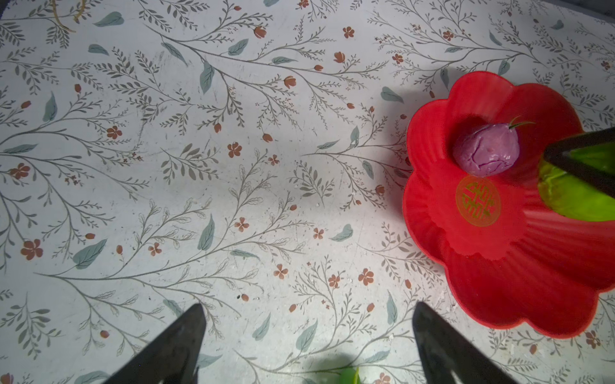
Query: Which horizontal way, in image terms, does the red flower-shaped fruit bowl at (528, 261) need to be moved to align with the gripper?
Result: Left.
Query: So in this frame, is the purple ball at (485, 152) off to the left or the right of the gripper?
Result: Right.
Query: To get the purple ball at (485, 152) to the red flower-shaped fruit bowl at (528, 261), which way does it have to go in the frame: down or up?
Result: Down.
